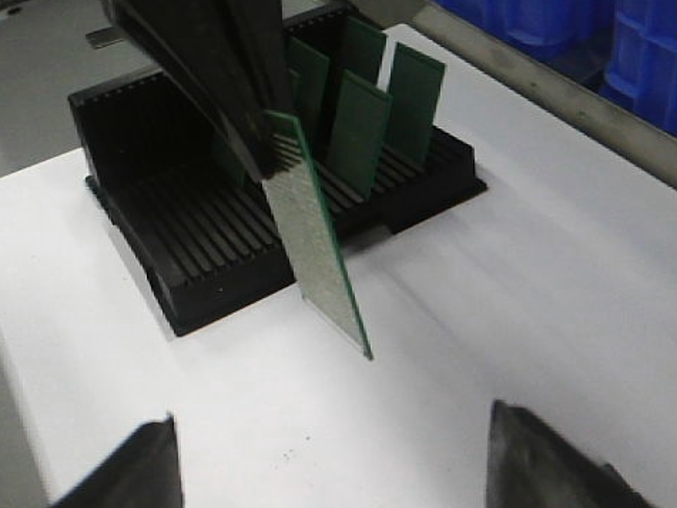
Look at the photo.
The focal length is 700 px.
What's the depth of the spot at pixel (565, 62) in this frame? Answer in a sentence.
Looking through the camera, the spot at pixel (565, 62) is about 61.9 centimeters away.

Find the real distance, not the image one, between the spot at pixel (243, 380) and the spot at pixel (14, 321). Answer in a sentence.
As the crow flies, the spot at pixel (243, 380) to the spot at pixel (14, 321) is 17.7 centimeters.

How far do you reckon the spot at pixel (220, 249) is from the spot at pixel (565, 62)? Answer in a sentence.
In the real scene, the spot at pixel (220, 249) and the spot at pixel (565, 62) are separated by 34.8 centimeters, point to point.

